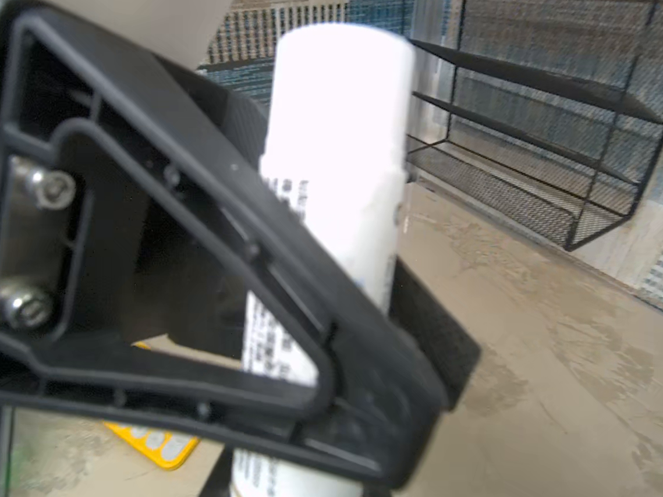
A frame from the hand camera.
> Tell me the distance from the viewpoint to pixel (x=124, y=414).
6.2 cm
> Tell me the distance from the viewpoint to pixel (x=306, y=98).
6.0 cm
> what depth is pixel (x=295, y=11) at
61.0 cm
